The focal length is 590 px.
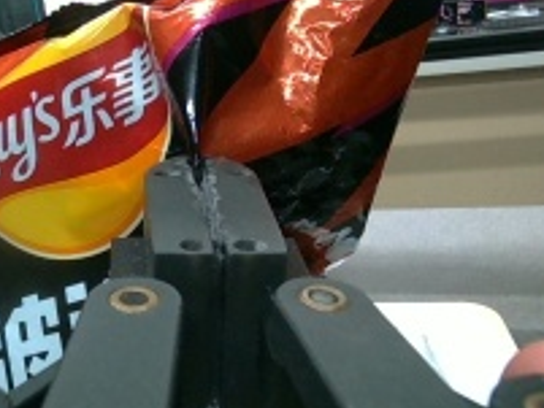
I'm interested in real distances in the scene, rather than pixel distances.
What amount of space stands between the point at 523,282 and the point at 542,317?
0.621 ft

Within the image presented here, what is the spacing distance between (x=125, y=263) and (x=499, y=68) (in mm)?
1513

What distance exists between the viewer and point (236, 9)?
0.111 metres

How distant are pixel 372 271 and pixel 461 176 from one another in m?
0.559

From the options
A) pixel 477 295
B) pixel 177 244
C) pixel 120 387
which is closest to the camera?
pixel 120 387

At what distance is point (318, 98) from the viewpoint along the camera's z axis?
0.119 m

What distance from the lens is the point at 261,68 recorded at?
0.118 meters

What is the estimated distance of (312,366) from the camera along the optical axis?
0.065 m

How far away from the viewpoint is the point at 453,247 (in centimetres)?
218.8

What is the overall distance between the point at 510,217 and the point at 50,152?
2420mm

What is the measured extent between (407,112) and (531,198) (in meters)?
0.388

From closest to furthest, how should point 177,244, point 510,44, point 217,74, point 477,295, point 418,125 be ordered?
point 177,244
point 217,74
point 510,44
point 418,125
point 477,295

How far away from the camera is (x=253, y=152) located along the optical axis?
121 millimetres

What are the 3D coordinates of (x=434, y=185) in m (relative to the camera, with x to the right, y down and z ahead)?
(0.405, -0.050, 1.620)

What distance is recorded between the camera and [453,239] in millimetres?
2246

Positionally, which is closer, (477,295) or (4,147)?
(4,147)

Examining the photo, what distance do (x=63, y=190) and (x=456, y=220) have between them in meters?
2.380

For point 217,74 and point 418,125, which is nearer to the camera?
point 217,74

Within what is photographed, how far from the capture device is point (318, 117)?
0.122m

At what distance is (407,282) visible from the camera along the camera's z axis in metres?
1.983

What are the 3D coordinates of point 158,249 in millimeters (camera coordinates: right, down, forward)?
(-16, 6, 81)

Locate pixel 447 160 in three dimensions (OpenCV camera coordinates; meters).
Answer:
(0.431, -0.111, 1.593)

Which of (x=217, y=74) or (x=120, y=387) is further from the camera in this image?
(x=217, y=74)
